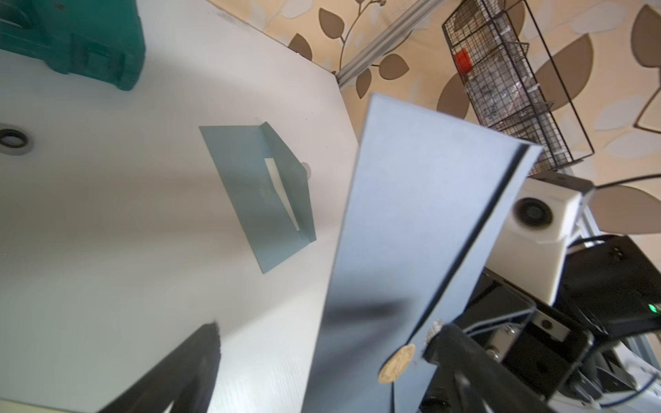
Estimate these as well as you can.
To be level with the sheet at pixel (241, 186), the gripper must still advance 0.26 metres.
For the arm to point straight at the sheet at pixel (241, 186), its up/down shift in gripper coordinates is 0.04 metres down.
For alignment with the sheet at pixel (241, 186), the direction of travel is left.
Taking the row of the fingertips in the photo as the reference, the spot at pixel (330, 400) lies below it.
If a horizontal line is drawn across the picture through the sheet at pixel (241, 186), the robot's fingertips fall below it.
